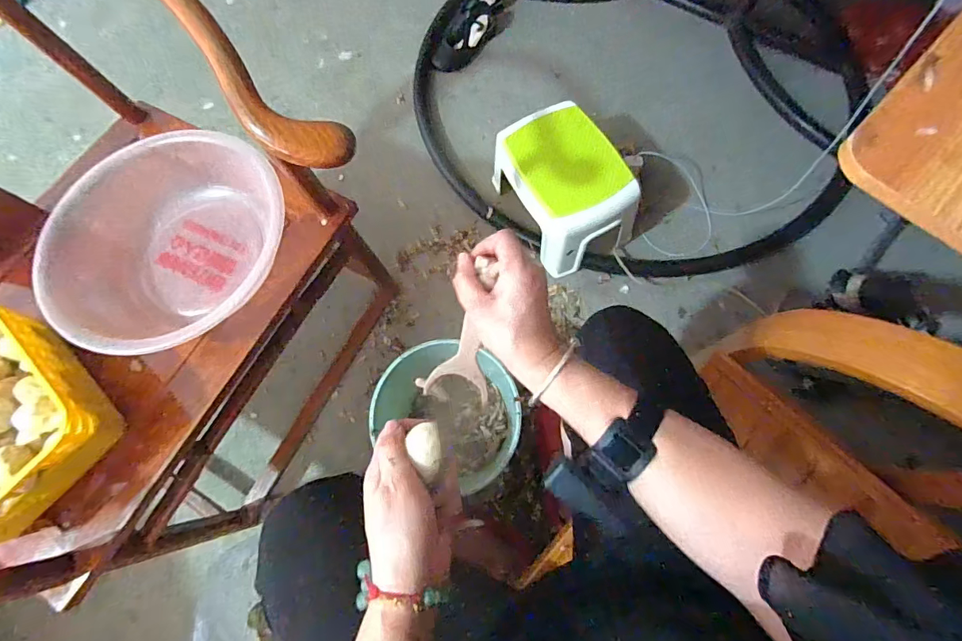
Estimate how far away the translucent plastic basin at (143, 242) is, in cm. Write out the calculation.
Edge pixels: (36, 244), (280, 244)
Physical size ≈ 32.5 cm
Apparent size = 280 - 36 = 244 px
Focal length ≈ 450 px
Distance from the camera = focal length · physical size / apparent size = 450 · 32.5 / 244 = 59.9 cm
